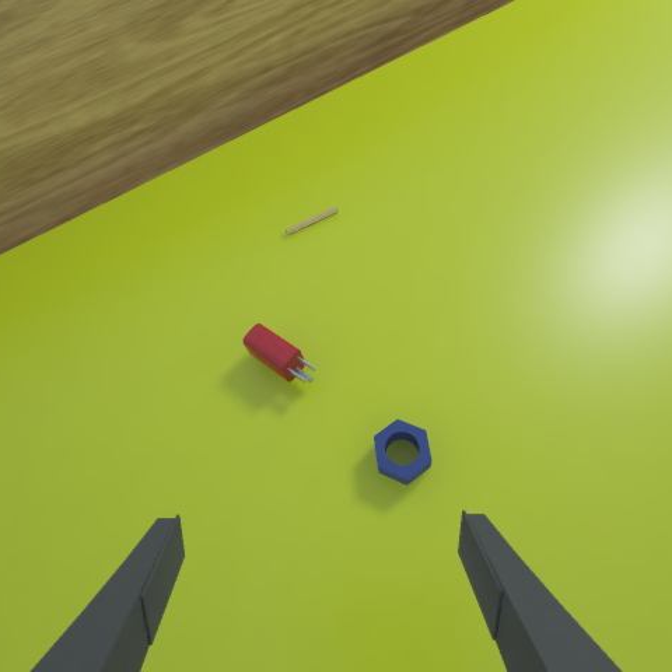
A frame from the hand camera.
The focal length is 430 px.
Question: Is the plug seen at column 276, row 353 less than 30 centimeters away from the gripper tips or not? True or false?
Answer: true

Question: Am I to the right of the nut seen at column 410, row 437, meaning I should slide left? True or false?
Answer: false

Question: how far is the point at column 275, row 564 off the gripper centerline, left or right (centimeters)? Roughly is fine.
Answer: left by 3 centimeters

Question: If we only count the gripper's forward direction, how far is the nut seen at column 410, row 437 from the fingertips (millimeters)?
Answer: 162 millimeters

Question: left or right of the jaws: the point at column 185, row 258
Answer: left

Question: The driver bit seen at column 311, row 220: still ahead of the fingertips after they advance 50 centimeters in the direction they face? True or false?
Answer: false

